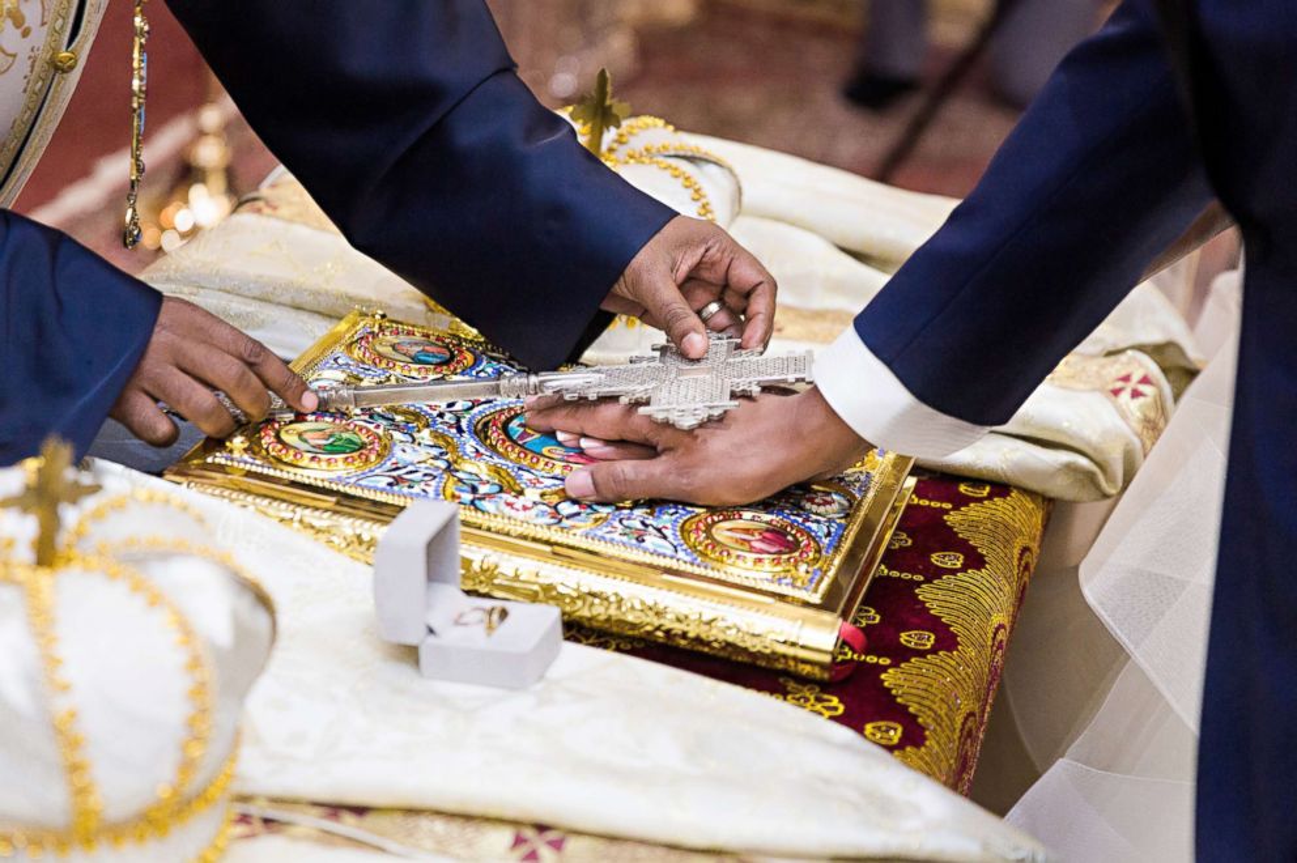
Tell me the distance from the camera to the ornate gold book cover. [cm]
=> 107.9
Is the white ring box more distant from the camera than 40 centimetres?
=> yes
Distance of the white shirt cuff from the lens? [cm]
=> 110.4
